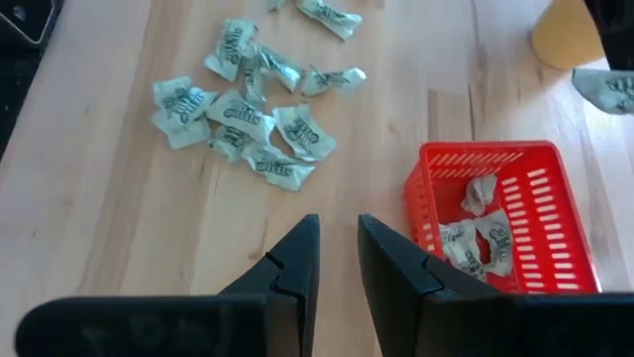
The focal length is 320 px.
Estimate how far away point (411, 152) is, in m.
0.279
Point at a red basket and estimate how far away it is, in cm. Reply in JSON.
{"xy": [553, 267], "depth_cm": 23.6}
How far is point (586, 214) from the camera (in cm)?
29.3
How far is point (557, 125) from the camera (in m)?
0.316
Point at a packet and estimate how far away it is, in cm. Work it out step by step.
Location: (307, 138)
Edges: (284, 107), (323, 158)
Size in the image = √((323 - 284)² + (158 - 107)²) = 64 px
True size ≈ 5.3 cm
Depth = focal length · true size / size in the image = 320 · 5.3 / 64 = 26.5 cm
